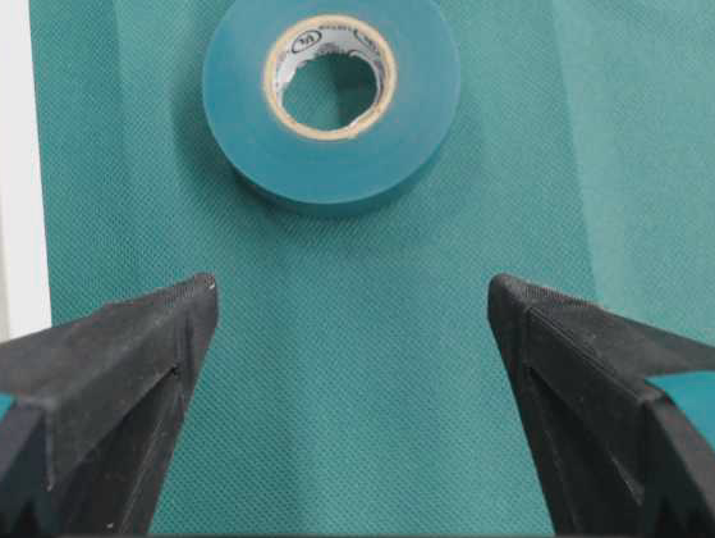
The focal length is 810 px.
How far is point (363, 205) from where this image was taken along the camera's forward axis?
0.226m

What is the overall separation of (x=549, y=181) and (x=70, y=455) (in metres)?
0.174

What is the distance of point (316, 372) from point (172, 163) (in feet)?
0.249

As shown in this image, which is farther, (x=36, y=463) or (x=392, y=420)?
(x=392, y=420)

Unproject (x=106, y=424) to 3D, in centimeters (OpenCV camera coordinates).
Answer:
(-3.3, 2.1, 10.7)

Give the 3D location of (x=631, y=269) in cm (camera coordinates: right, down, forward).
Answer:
(7.7, 0.0, 23.2)

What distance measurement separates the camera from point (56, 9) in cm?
25.2

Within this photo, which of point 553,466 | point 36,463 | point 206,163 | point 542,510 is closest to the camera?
point 36,463

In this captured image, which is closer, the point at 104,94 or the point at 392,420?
the point at 392,420

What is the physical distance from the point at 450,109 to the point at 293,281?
0.214ft

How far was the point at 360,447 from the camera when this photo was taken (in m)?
0.224

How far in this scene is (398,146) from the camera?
222 mm

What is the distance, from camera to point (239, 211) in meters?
0.238

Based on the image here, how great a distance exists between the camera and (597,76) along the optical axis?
24.3cm

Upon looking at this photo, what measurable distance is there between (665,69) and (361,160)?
0.097m

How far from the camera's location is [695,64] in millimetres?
243

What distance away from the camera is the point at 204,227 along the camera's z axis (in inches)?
9.33

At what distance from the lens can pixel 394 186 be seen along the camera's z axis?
220 mm

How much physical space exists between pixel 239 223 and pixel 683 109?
0.134 meters

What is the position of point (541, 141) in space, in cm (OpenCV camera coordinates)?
(5.4, -3.7, 24.0)

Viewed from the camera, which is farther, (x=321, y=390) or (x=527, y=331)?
(x=321, y=390)

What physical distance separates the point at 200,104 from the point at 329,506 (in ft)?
0.404

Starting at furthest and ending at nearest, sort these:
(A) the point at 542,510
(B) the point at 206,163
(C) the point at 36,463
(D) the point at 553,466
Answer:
(B) the point at 206,163
(A) the point at 542,510
(D) the point at 553,466
(C) the point at 36,463
